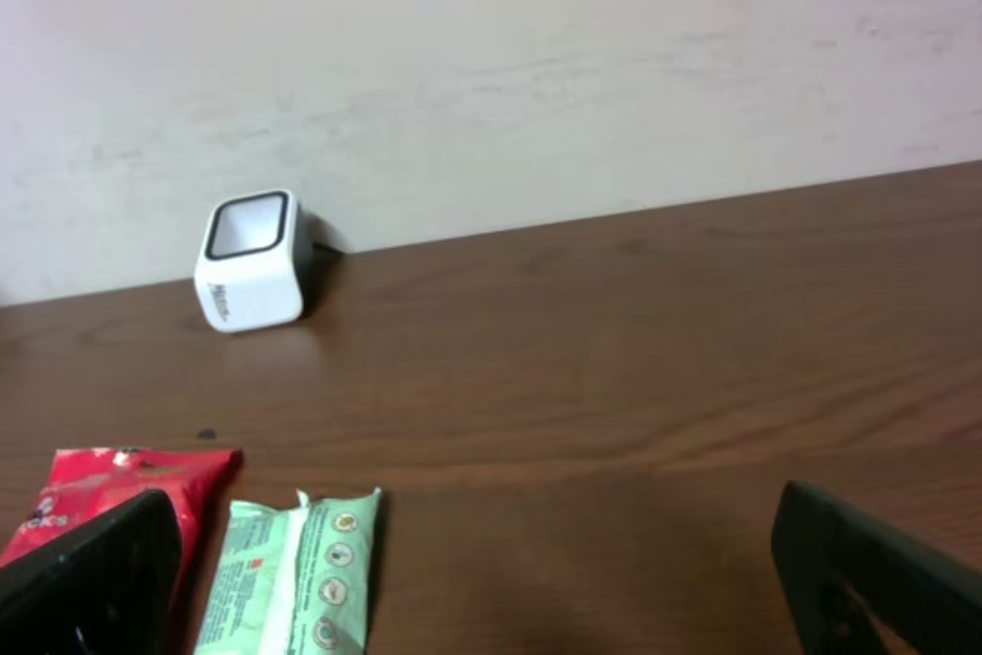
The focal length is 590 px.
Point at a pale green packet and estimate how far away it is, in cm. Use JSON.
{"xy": [288, 592], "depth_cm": 25.3}
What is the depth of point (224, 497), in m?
0.349
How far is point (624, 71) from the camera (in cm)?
53.3
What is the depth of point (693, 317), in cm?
42.2
